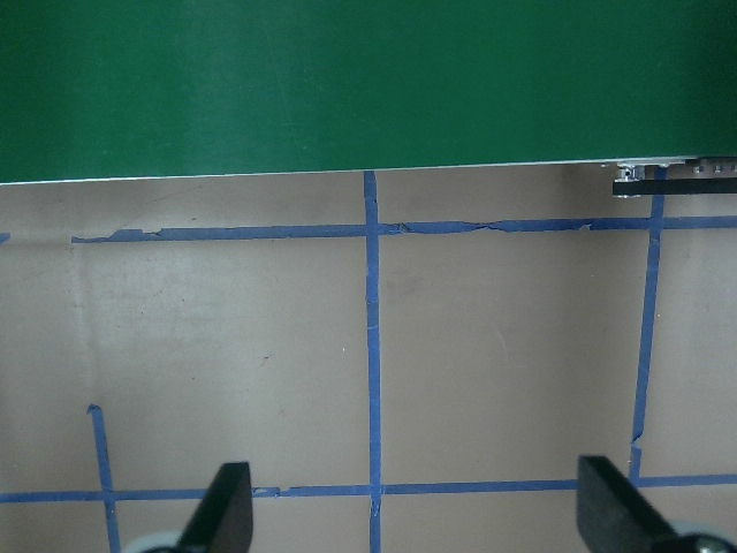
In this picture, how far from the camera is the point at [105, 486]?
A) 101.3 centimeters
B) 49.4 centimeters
B
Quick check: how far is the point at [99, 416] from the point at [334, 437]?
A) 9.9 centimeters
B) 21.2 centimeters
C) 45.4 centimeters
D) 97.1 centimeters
B
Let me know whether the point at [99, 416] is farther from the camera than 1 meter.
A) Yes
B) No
B
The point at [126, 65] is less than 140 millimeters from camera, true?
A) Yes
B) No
B
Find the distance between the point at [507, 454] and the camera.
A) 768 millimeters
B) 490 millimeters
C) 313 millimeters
B
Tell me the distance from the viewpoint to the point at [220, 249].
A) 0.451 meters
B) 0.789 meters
A
